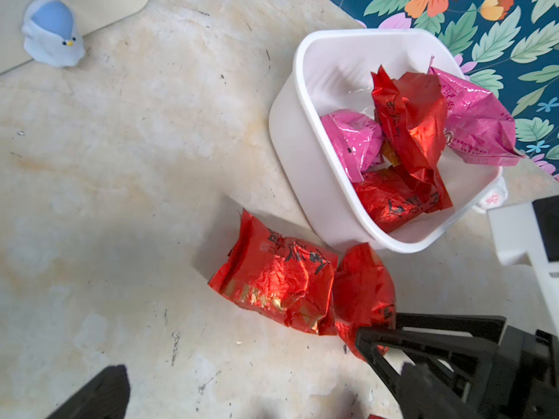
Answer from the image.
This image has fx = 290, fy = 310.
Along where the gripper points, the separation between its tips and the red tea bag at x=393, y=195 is 162 mm.
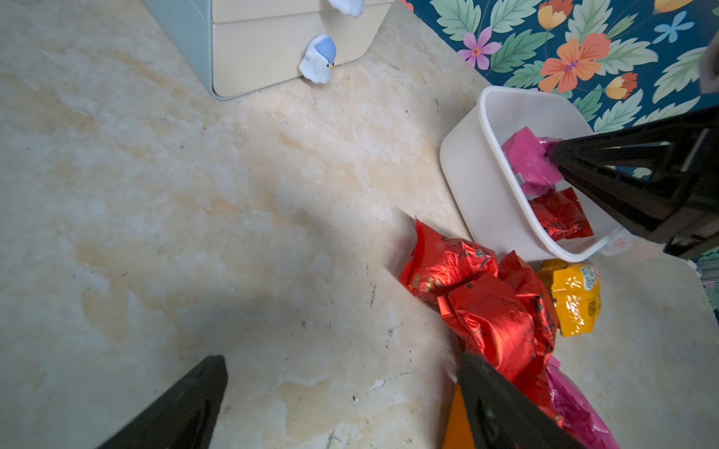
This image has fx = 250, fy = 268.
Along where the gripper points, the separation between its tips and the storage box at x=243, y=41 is 126 mm.
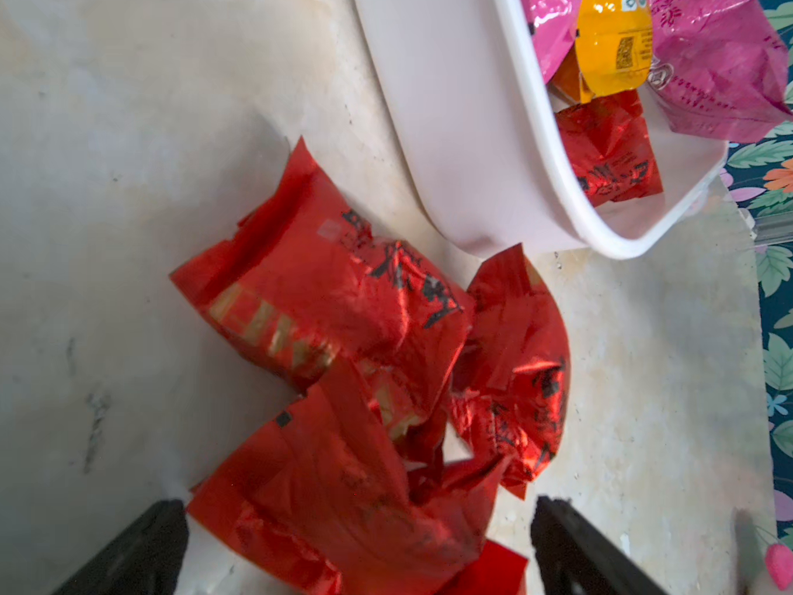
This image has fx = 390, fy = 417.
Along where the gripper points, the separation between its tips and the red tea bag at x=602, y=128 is 140 mm.
